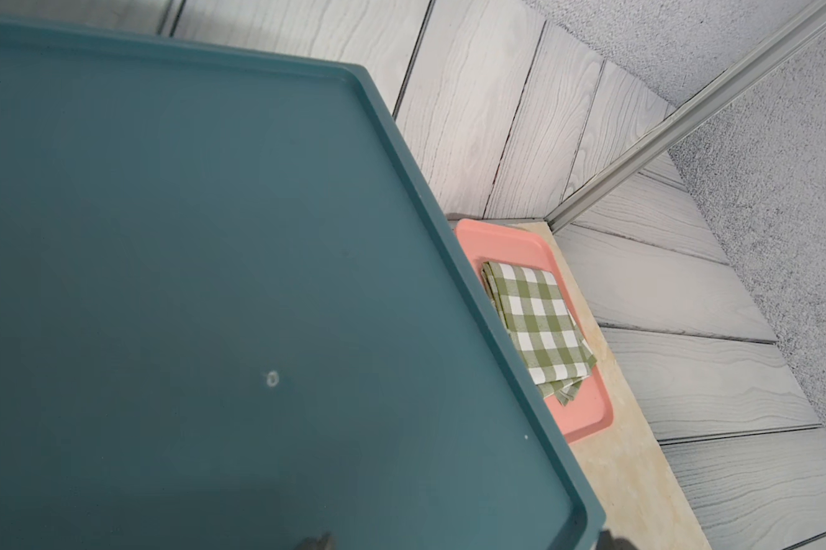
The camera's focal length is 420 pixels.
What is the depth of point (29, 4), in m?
0.19
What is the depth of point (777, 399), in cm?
63.6
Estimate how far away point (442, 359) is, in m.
0.16
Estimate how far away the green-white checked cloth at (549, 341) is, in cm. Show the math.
Actual size ≈ 18.7 cm
Opposite edges: (510, 264), (576, 393)
Size in the image = √((576 - 510)² + (393 - 264)²) = 145 px
Depth = focal length · actual size / size in the image = 420 · 18.7 / 145 = 54.2 cm
